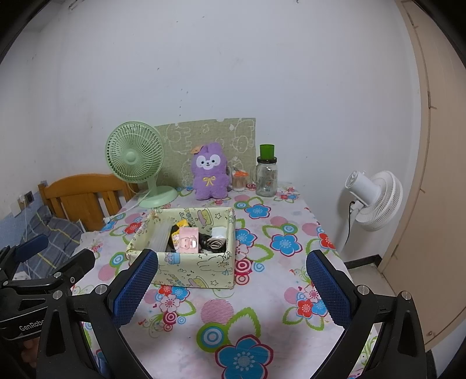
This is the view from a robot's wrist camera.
[request] A box must be placed so both the green desk fan @ 134,149 and the white floor fan @ 379,195 are to its right in the image. Which one should it sit just beside, the white floor fan @ 379,195 or the green desk fan @ 134,149?
[reply] the green desk fan
[request] If I'm facing the camera, should I look to my right or left of the white floor fan @ 379,195 to find the purple plush bunny @ 209,162?
[reply] right
[request] Which side of the purple plush bunny @ 209,162 is the green desk fan @ 134,149 on, left or right?
[reply] left
